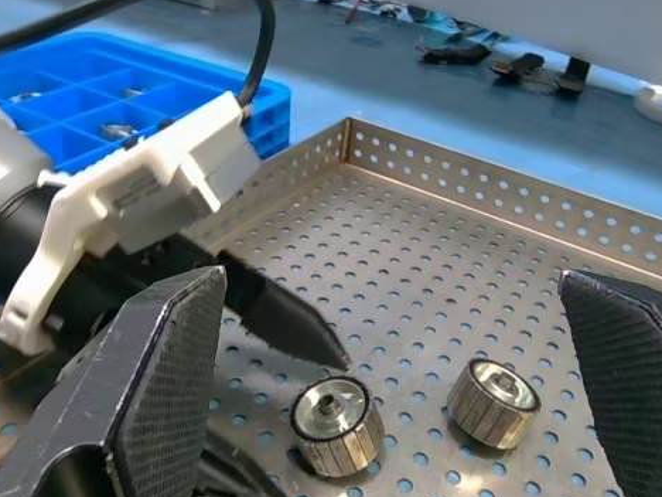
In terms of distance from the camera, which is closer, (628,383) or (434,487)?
(628,383)

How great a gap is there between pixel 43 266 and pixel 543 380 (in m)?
0.23

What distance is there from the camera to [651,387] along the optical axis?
7.6cm

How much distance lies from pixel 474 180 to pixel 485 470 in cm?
23.2

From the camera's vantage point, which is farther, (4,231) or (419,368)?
(419,368)

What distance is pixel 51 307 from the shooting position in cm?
17.7

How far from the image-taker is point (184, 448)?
79 mm

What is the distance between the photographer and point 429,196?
1.419ft

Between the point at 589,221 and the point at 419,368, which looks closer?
the point at 419,368

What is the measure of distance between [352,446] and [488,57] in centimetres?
69.8

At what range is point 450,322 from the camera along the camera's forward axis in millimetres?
313

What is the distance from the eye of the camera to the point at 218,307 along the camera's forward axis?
100mm

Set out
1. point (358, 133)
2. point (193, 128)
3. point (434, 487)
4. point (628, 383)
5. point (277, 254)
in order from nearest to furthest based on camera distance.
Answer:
1. point (628, 383)
2. point (193, 128)
3. point (434, 487)
4. point (277, 254)
5. point (358, 133)

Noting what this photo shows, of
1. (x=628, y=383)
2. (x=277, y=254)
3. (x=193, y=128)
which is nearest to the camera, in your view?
(x=628, y=383)

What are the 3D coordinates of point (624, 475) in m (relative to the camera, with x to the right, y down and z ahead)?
(0.043, 0.033, 0.082)

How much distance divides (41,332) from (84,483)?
0.14 metres

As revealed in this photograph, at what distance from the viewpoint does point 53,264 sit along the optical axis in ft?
0.56

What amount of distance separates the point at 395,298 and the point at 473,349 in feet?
0.18

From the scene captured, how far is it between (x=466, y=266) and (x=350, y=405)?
0.522ft

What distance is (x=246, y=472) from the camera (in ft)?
0.62

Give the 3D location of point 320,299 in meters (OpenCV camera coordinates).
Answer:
(-0.007, 0.029, 0.321)

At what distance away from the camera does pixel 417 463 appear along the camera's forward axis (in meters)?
0.24

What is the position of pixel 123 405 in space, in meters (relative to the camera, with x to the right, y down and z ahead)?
(-0.023, 0.018, 0.063)
